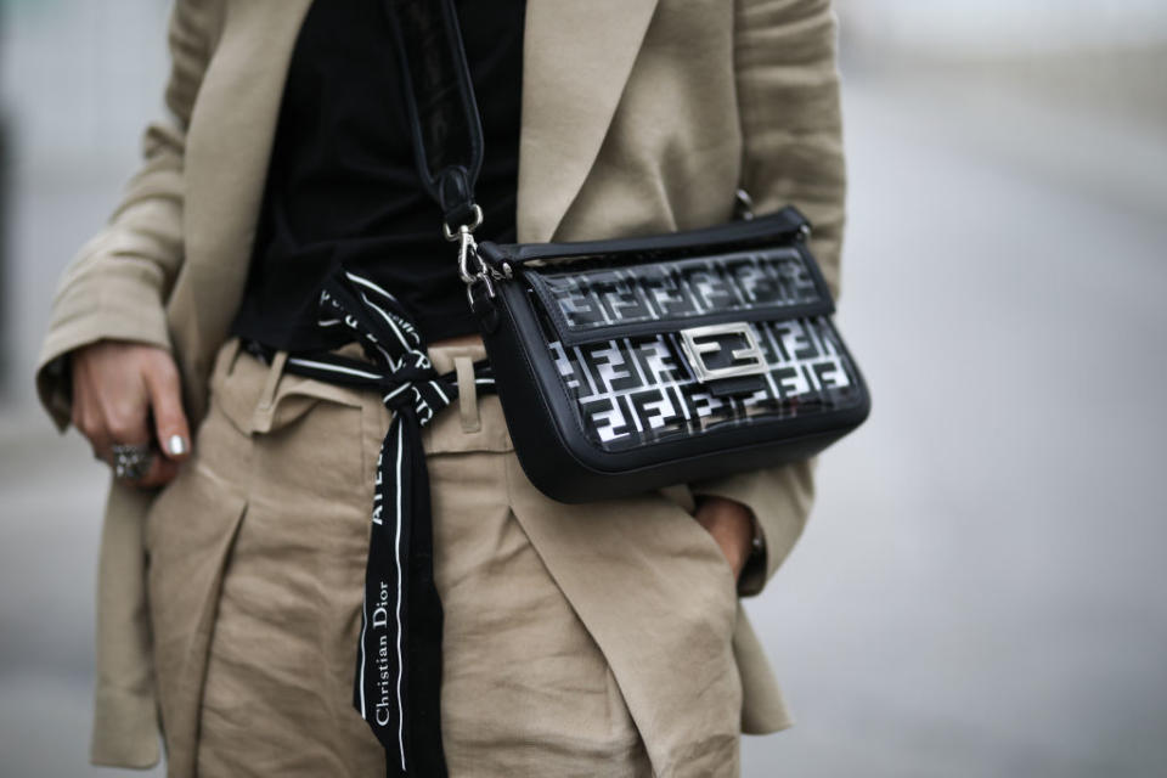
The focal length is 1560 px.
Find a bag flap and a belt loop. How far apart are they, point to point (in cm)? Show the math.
Bag flap: pixel (678, 292), depth ≈ 109.0 cm
Belt loop: pixel (269, 394), depth ≈ 114.0 cm
Difference across the image ≈ 30.4 cm
Depth difference = 114.0 - 109.0 = 5.0 cm
Distance = √(difference across the image² + depth difference²) = √(30.4² + 5.0²) = 30.8 cm
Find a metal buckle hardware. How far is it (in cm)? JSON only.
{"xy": [471, 255], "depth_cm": 104.3}
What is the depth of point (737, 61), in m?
1.157
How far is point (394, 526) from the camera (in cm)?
106.4
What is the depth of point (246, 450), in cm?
117.1
